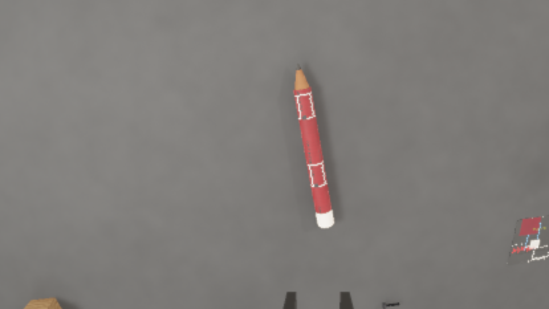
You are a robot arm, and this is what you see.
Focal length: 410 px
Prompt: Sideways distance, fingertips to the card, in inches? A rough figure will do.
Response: 9in to the right

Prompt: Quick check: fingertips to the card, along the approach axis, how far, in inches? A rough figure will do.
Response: 8in

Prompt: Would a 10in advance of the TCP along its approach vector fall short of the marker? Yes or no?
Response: no

